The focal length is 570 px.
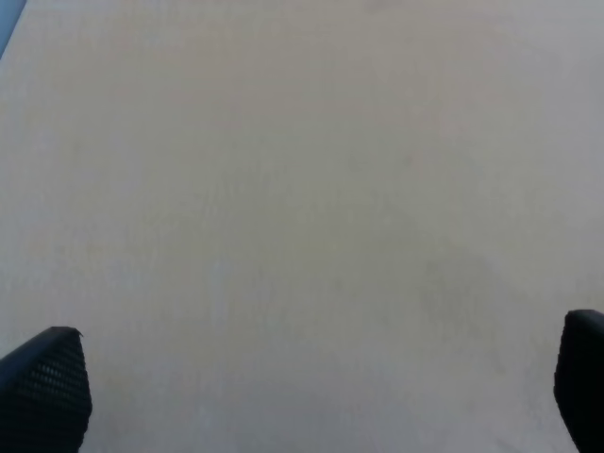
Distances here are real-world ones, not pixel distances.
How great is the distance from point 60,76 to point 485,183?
362 millimetres

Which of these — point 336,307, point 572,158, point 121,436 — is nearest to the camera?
point 121,436

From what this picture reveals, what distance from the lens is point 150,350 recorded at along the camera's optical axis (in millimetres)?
367

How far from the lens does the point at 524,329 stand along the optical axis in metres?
0.382

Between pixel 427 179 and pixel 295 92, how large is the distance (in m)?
0.137

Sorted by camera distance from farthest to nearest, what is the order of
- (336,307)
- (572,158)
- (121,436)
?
1. (572,158)
2. (336,307)
3. (121,436)

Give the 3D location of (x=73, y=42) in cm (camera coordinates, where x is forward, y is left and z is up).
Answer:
(51.6, 20.6, 16.4)

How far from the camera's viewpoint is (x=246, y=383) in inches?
14.08

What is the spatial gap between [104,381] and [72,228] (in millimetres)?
118

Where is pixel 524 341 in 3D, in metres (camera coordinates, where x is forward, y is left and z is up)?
(0.377, -0.143, -0.074)

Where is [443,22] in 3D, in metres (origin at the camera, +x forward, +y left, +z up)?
(0.544, -0.130, 0.193)

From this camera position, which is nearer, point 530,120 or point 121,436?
point 121,436

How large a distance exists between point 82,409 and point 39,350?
0.83 inches

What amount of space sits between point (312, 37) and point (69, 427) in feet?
1.549

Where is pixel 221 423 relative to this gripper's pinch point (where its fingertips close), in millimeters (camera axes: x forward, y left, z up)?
(225, 53, -88)

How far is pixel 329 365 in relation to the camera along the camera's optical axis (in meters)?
0.365

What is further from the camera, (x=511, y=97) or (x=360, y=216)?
(x=511, y=97)

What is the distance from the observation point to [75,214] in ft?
1.378

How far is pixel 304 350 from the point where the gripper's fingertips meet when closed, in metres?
0.255

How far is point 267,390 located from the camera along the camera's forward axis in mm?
356

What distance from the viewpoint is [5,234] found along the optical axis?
0.409 metres

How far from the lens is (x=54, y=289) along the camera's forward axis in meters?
0.388

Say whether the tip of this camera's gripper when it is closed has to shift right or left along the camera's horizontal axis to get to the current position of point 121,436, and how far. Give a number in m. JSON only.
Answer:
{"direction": "left", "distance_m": 0.111}

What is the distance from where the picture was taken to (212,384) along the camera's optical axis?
357 mm

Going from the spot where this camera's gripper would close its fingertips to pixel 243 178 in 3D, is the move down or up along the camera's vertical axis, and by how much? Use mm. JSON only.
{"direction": "up", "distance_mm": 66}

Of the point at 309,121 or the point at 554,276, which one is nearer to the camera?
the point at 554,276

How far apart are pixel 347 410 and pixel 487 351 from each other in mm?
99
